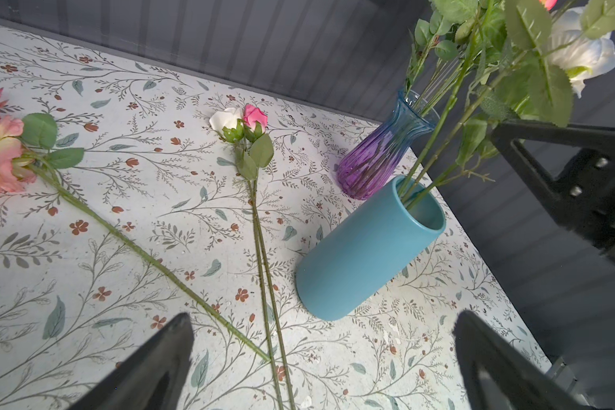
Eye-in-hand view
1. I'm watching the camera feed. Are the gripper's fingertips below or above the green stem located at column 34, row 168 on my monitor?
The gripper's fingertips appear below the green stem located at column 34, row 168 in the 2D image.
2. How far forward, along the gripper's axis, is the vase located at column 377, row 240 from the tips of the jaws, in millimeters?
Counting only the direction the gripper points, the vase located at column 377, row 240 is ahead of the jaw tips by 162 millimeters.
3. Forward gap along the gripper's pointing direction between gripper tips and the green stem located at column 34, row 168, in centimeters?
Looking down the gripper's axis, the fingertips are behind the green stem located at column 34, row 168 by 21.1 centimeters.
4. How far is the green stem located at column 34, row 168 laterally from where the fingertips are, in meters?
Measured sideways from the fingers, the position of the green stem located at column 34, row 168 is 0.320 meters left.
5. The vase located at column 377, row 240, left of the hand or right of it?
Relative to my fingers, the vase located at column 377, row 240 is on my right.
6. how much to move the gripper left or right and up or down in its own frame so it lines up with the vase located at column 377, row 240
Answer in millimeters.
The alignment correction needed for the vase located at column 377, row 240 in the gripper's own frame is 60 millimeters right and 98 millimeters down.
